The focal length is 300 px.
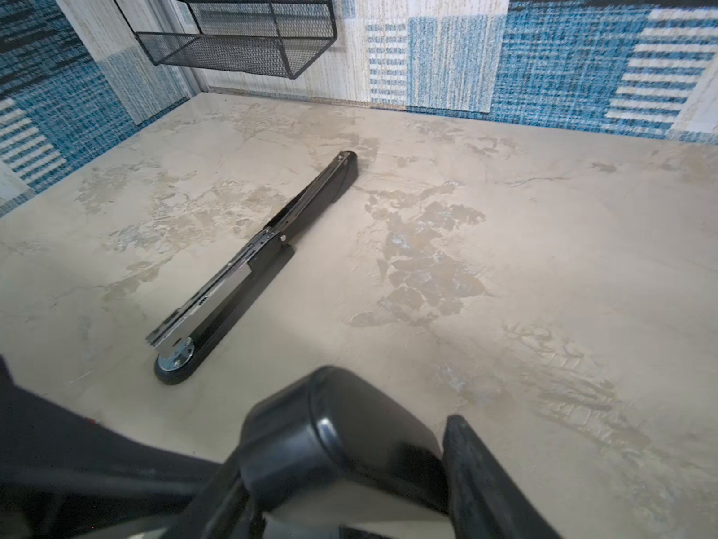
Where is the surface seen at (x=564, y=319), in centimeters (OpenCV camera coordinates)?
(15.7, 3.5, 23.1)

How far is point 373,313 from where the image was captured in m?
0.26

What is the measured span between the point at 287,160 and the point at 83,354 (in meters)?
0.30

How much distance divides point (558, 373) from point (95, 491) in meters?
0.24

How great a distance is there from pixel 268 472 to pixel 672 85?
0.52m

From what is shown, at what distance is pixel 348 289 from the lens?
10.86 inches

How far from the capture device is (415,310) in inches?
9.97

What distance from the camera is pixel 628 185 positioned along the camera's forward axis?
1.004 ft

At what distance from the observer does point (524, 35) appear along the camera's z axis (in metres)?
0.37

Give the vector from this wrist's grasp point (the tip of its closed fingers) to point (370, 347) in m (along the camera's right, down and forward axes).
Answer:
(0.010, 0.008, 0.144)

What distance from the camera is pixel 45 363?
0.27 meters

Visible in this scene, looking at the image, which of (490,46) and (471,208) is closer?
(471,208)

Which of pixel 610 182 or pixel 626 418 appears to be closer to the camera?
pixel 626 418

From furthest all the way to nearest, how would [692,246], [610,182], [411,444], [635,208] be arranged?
[610,182] > [635,208] > [692,246] > [411,444]

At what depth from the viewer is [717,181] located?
0.962 ft

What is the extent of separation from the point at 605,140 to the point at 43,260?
68.6 cm

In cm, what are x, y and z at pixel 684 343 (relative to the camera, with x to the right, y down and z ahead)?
(22.4, 4.8, 20.9)

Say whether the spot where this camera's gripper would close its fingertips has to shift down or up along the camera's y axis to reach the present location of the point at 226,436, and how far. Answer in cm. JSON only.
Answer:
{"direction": "down", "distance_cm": 6.0}

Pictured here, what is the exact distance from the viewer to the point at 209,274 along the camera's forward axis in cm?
31.2

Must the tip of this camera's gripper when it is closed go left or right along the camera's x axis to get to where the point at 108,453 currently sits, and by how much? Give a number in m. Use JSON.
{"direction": "left", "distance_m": 0.066}

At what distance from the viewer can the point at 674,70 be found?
1.086ft

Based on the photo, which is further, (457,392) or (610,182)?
(610,182)

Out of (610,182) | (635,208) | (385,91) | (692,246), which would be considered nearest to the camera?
(692,246)

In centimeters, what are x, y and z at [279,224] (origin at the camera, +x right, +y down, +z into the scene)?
(-7.9, -4.2, 30.2)

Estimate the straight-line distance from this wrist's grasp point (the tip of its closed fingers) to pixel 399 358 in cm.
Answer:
14.0

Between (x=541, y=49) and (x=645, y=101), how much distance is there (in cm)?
13.6

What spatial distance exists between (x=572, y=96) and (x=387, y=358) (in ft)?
1.33
